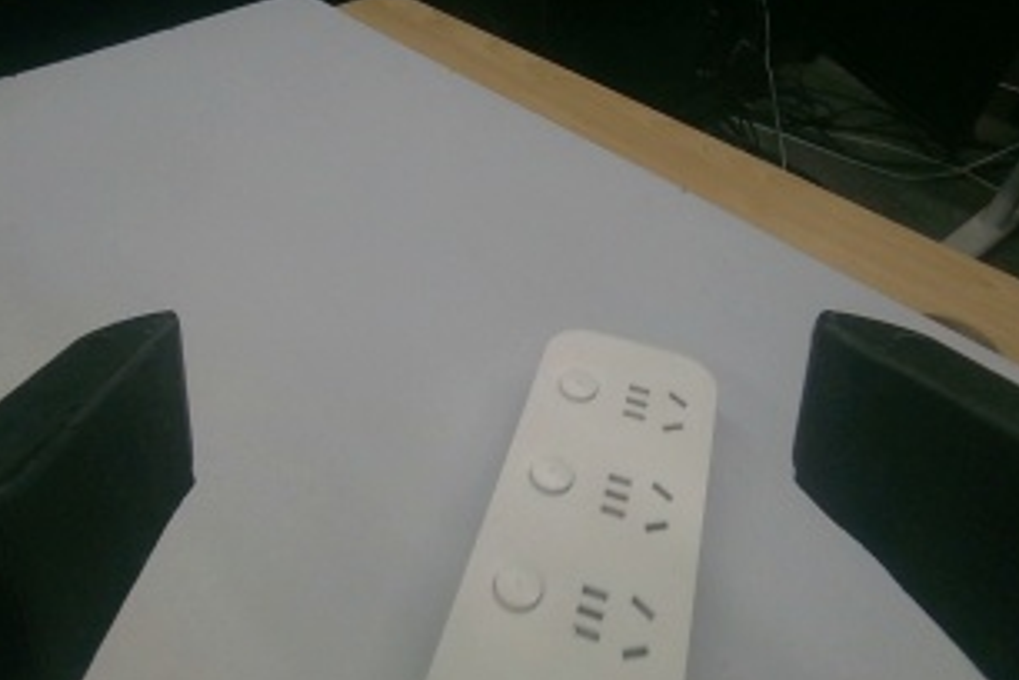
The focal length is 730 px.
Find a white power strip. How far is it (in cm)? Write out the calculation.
Position in the image: (577, 541)
Opposite edges: (487, 512), (702, 539)
Apparent span = sqrt((702 - 487)^2 + (539 - 512)^2) = 217 px
Actual span: about 6.7 cm
Distance = focal length * actual span / apparent span = 730 * 6.7 / 217 = 22.5 cm
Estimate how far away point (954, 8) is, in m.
1.424
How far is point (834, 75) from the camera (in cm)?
213.6
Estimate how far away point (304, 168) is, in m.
0.427
